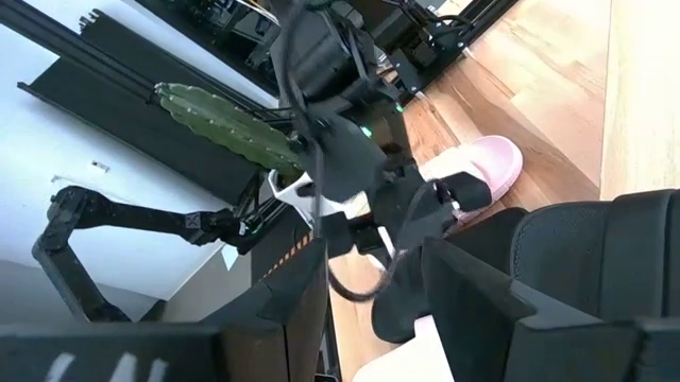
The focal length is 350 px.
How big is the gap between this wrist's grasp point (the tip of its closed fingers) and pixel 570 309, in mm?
56

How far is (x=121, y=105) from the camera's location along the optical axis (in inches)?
111.07

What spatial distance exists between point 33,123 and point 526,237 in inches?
135.82

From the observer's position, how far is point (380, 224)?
11.96 inches

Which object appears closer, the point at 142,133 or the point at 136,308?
the point at 142,133

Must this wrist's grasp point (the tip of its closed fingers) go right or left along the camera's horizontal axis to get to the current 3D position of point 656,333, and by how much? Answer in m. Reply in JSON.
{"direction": "right", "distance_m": 0.021}

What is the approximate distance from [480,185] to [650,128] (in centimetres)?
14.4

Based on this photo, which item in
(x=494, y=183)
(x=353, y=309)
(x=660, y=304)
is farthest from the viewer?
(x=353, y=309)

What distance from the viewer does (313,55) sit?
0.827 ft

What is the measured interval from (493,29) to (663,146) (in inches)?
18.16

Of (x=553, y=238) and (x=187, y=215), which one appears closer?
(x=553, y=238)

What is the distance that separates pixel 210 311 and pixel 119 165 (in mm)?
1455

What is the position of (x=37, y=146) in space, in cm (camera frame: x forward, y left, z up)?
(254.8, 231.6, 33.2)

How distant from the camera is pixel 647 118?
21.9cm

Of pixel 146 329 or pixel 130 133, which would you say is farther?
pixel 130 133

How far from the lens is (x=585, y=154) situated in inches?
15.08

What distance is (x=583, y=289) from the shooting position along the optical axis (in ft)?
0.584

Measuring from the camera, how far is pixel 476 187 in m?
0.342

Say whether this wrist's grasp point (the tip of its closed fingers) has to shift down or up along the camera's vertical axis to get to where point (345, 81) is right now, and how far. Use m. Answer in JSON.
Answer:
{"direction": "up", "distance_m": 0.101}

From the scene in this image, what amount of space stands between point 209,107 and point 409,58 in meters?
0.372

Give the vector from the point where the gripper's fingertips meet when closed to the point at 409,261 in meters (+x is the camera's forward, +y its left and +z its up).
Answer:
(0.318, -0.067, -0.069)

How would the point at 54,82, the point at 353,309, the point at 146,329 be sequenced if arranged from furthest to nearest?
the point at 54,82
the point at 353,309
the point at 146,329

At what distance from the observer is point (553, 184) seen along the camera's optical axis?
1.298 feet

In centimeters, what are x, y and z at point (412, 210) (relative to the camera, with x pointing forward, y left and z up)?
(29.1, -5.5, -1.6)

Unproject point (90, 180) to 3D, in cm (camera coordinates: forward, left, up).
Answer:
(273.4, 205.7, 8.4)

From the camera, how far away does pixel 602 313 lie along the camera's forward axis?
0.160 metres

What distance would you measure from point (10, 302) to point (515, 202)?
4.012 metres
